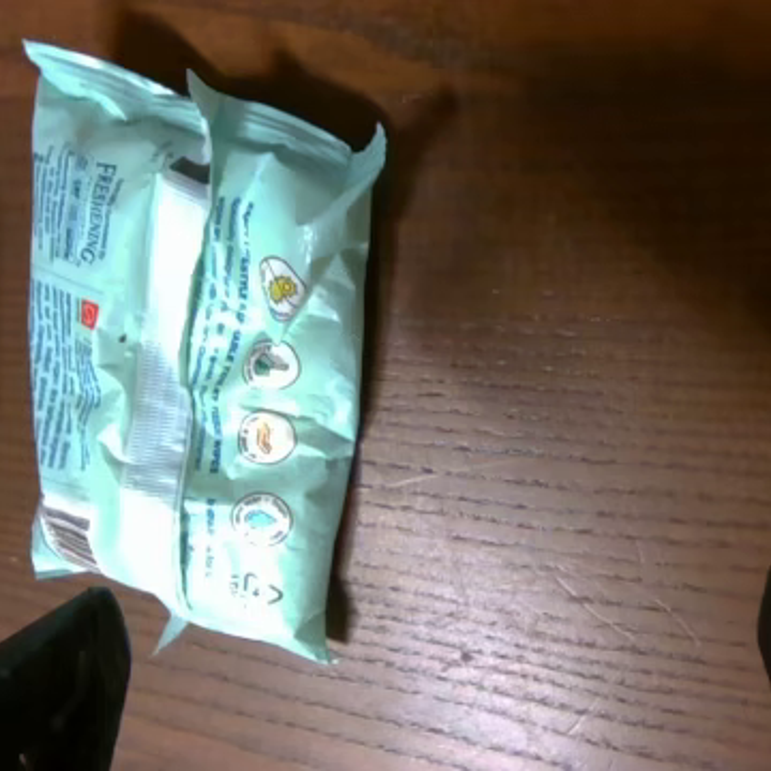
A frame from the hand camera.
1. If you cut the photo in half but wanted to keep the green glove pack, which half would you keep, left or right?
left
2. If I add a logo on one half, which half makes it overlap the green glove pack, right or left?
left
